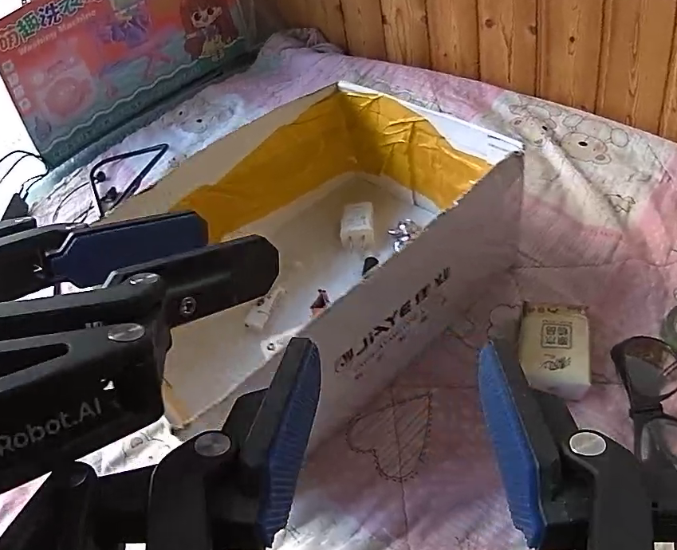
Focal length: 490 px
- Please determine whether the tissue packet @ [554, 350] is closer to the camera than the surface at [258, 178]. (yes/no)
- yes
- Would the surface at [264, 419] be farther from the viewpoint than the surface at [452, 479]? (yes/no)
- no
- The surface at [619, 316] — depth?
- approx. 13.9 inches
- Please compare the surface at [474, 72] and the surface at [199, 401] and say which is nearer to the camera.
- the surface at [199, 401]
